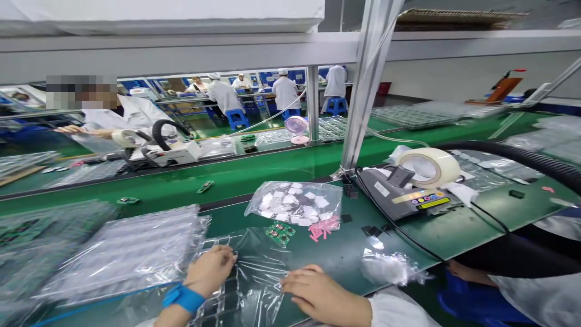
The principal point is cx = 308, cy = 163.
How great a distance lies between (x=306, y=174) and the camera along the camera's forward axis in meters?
1.042

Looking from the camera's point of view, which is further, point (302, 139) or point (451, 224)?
point (302, 139)

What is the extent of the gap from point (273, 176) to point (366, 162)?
0.653 m

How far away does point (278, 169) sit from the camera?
98.1cm

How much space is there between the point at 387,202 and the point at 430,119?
3.472 feet

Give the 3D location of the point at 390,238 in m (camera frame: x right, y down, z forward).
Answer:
(0.212, 0.256, 0.370)

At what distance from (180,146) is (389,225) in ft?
3.094

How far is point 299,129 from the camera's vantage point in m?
0.751

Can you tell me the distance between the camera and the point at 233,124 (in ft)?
10.589

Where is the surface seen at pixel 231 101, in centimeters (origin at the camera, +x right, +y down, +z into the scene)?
(-159.1, -173.4, 297.8)

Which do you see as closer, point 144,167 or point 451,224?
point 451,224

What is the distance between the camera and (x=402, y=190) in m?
0.348

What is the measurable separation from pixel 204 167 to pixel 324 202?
78.4 cm

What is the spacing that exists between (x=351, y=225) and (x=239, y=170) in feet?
2.591

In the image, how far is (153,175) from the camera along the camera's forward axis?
26.33 inches

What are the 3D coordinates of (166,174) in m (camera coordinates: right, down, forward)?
(-0.681, 0.065, 0.688)

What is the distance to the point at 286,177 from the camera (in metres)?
1.052

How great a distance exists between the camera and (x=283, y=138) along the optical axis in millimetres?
923

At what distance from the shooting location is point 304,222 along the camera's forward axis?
0.404 m

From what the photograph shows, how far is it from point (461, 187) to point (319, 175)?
2.499 ft
